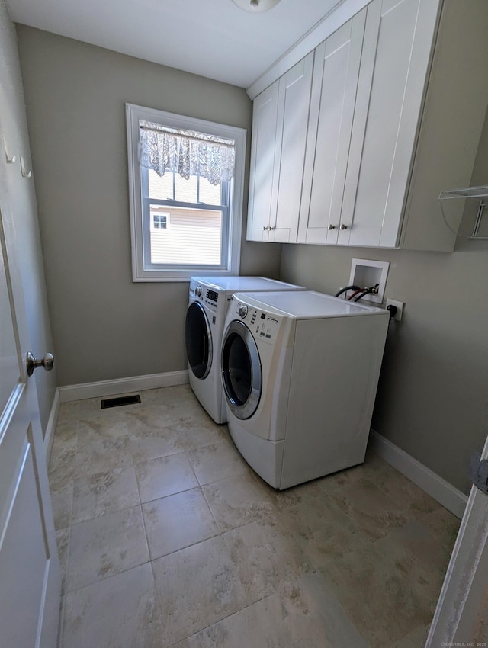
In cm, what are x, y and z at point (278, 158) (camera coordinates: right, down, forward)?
(25, -117, 214)

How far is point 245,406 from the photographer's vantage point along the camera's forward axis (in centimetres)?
165

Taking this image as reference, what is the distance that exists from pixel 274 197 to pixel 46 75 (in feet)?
5.31

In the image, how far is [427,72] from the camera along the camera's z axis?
1.20 metres

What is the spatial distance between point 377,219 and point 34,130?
214 centimetres

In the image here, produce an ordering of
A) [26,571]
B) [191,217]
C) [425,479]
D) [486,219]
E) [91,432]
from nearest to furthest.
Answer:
1. [26,571]
2. [486,219]
3. [425,479]
4. [91,432]
5. [191,217]

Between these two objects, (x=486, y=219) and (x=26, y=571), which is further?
(x=486, y=219)

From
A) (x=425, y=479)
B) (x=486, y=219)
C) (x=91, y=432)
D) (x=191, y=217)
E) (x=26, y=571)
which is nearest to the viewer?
(x=26, y=571)

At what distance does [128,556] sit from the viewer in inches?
49.1

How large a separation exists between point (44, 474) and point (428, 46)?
2084 millimetres

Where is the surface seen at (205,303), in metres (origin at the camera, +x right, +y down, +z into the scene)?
(-0.27, -0.14, 2.10)

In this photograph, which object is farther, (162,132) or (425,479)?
(162,132)

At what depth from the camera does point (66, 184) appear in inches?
81.1

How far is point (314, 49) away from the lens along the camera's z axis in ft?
5.71

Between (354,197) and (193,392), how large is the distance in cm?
190

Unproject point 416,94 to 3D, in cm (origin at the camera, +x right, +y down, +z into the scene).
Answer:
(70, -93, 123)

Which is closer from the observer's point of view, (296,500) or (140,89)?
(296,500)

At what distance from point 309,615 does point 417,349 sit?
1307mm

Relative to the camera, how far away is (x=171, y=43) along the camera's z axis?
6.20 ft

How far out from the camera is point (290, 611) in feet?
3.58

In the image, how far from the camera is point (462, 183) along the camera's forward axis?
1379 mm

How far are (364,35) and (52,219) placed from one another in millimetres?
2088

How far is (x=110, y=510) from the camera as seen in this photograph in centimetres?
145
